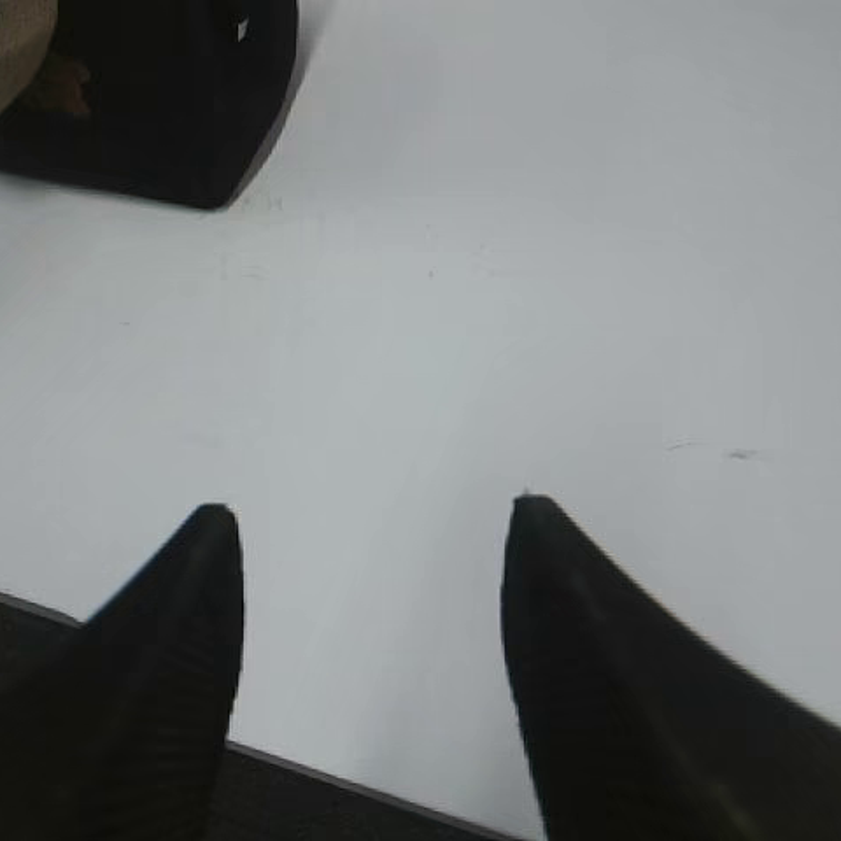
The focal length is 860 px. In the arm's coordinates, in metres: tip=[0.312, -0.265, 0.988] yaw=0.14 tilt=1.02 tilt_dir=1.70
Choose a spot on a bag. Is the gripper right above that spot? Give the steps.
Bag: at (174, 90)
Where the gripper would land: (358, 816)
Offset right in the picture ≈ -0.085 m
Offset up in the picture ≈ 0.294 m
Picture right, in the arm's axes = (cos(yaw), sin(yaw)) = (cos(0.14), sin(0.14)) = (0.990, 0.140)
Picture up, in the arm's axes = (-sin(yaw), cos(yaw)) = (-0.140, 0.990)
Move = offset right · picture right + offset up · picture up = -0.085 · (0.990, 0.140) + 0.294 · (-0.140, 0.990) = (-0.125, 0.279) m
Goal = tip + move = (0.312, -0.265) + (-0.125, 0.279) = (0.187, 0.014) m
Length of the move = √((-0.125)² + 0.279²) = 0.306 m
Lined up (within 0.02 m)? 0.306 ≥ 0.02, so no
